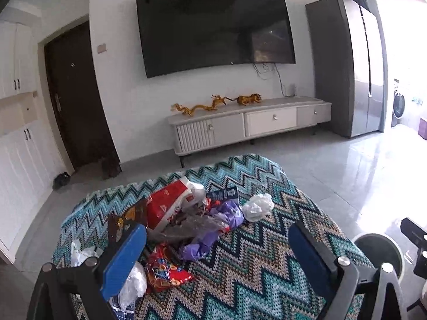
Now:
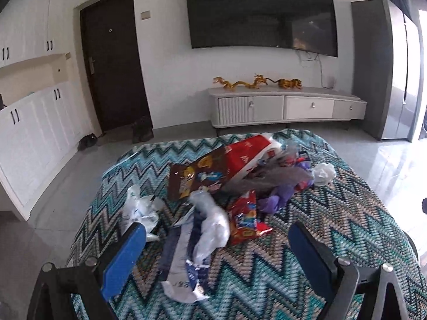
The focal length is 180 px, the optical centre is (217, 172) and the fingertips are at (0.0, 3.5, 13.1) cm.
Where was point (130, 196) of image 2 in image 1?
[73, 250]
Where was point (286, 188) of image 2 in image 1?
[207, 233]
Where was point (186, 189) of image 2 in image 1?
[120, 239]
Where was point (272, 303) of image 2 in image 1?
out of view
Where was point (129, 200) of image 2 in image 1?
[72, 253]
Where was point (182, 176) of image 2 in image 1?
[118, 226]
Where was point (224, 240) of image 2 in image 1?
[140, 291]
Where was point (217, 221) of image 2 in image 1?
[132, 275]
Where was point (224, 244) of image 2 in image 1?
[142, 294]
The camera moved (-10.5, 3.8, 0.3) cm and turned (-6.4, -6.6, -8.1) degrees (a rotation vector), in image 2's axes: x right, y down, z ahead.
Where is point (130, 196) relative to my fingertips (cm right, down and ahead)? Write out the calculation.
Same point in image 1: (73, 250)
Lens distortion: too large to triangulate
Depth ≈ 25.3 cm
Right of the camera ≈ -13.3 cm
Down from the camera ≈ 3.7 cm
From the fingertips = (right, down, depth) - fingertips = (-13.3, 3.7, 25.3) - (0.0, 3.5, 13.1) = (-13.3, 0.2, 12.2) cm
If I closed now, would that point be between the fingertips? no
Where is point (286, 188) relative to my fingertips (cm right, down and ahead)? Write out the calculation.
Same point in image 1: (207, 233)
Lens distortion: too large to triangulate
Depth ≈ 26.9 cm
Right of the camera ≈ 10.9 cm
Down from the camera ≈ 2.5 cm
From the fingertips = (right, down, depth) - fingertips = (10.9, 2.5, 26.9) - (0.0, 3.5, 13.1) = (10.9, -1.0, 13.8) cm
If I closed now, would that point be between the fingertips? no
